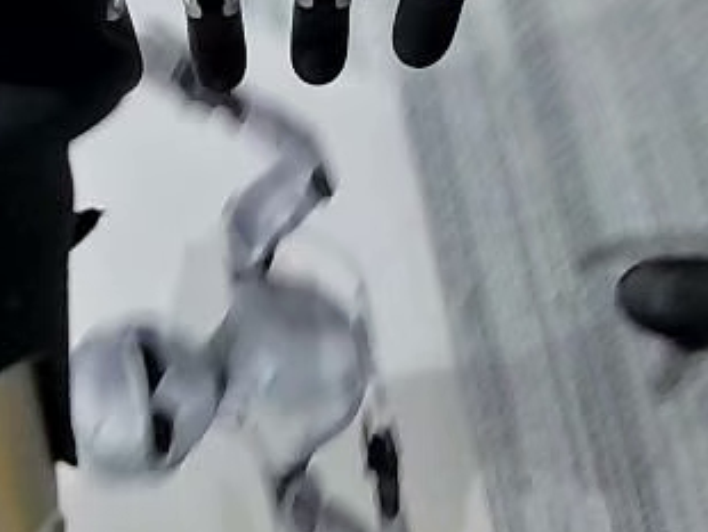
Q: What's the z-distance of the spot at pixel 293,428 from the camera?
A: 424 mm
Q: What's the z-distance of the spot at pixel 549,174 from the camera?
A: 618 mm
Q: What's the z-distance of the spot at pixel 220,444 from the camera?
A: 369 mm
